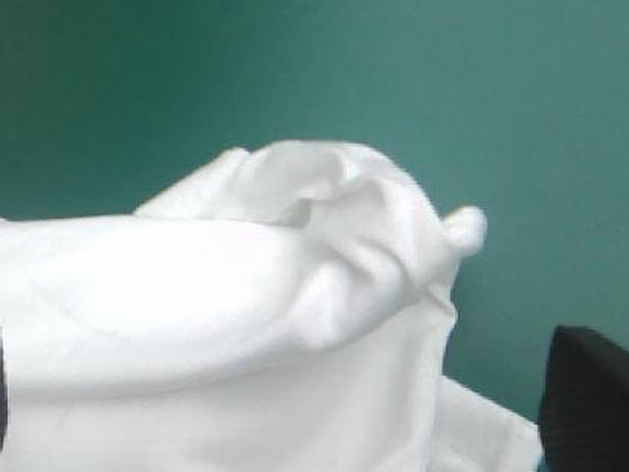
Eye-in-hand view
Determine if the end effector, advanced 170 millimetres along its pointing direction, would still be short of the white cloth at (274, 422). no
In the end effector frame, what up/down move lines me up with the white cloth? 67 millimetres down
